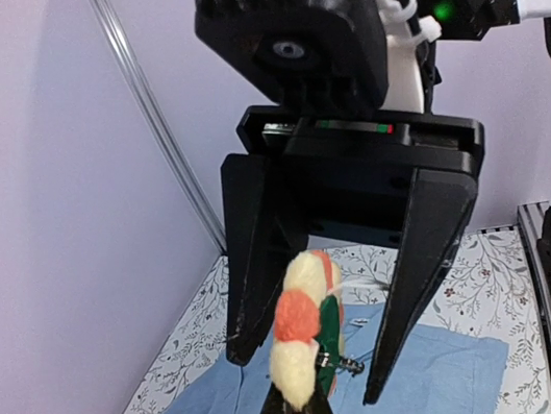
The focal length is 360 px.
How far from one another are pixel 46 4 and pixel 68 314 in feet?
1.982

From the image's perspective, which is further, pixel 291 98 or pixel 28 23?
pixel 28 23

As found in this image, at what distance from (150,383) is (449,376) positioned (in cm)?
54.3

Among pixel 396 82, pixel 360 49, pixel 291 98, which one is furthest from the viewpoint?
pixel 396 82

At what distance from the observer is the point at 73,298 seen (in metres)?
0.560

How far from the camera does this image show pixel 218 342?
652 millimetres

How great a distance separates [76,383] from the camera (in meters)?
0.522

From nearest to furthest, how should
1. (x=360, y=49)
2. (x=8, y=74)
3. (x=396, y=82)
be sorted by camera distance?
(x=360, y=49) → (x=396, y=82) → (x=8, y=74)

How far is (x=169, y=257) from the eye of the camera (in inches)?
31.30

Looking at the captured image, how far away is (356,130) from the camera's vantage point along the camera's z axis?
5.03 inches

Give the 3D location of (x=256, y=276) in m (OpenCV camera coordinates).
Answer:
(-0.007, 0.026, 0.129)

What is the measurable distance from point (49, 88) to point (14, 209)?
9.37 inches

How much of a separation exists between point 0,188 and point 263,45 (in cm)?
59.5

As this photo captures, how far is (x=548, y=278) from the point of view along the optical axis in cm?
44.6

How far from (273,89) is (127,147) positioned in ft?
2.336

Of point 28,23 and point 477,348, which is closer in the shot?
point 477,348

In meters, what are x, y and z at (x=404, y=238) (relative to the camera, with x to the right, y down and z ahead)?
(0.041, 0.010, 0.106)

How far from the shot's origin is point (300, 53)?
7.6 centimetres

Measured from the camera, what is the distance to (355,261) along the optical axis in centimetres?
69.9

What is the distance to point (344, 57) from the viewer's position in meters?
0.075

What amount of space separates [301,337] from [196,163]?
79.8 centimetres

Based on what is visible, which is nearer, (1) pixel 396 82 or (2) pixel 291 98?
(2) pixel 291 98

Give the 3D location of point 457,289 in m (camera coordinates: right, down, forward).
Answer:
(0.306, 0.139, 0.533)
